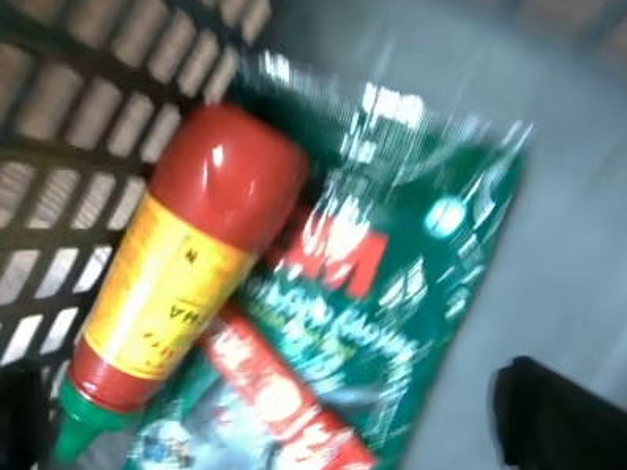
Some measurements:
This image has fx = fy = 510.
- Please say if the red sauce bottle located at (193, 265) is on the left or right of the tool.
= left
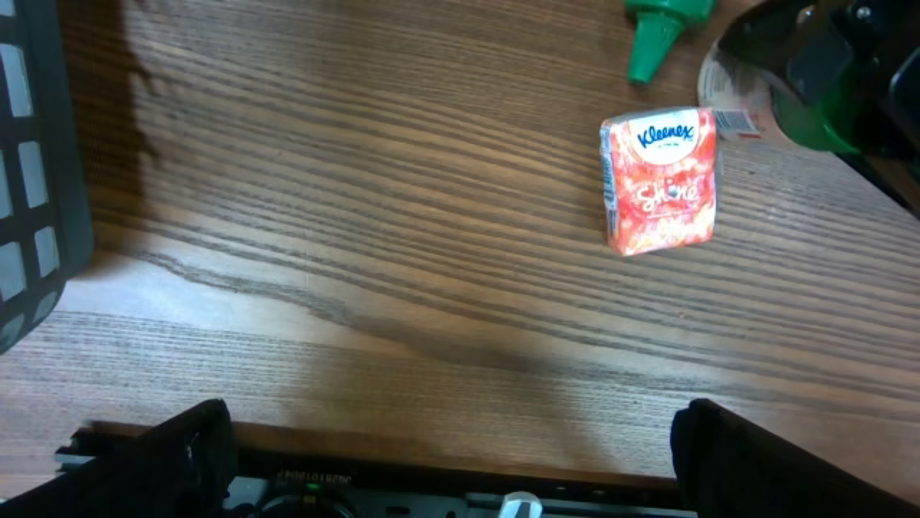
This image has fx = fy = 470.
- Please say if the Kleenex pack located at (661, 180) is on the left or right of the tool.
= right
